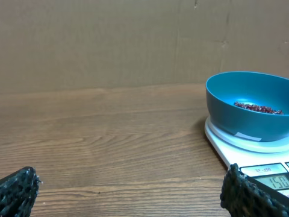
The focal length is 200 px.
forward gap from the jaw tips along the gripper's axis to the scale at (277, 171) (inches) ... 6
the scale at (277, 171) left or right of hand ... right
